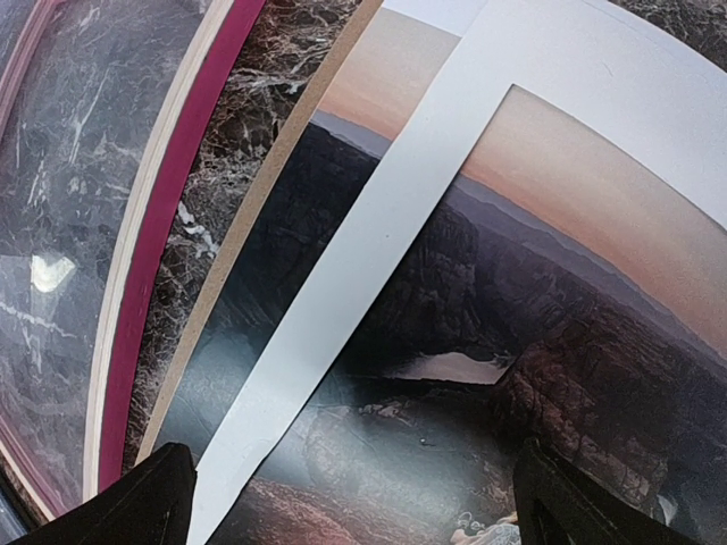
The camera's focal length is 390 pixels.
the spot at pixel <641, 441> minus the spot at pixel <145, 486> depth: 3.3 centimeters
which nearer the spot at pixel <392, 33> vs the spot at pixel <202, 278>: the spot at pixel <392, 33>
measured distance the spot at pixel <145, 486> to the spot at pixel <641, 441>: 15.1 centimeters
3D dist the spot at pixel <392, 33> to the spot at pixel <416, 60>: 1.7 centimeters
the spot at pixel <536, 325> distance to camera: 11.7 centimeters
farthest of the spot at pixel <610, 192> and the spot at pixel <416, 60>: the spot at pixel <416, 60>
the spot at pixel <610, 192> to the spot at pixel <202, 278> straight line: 16.6 centimeters
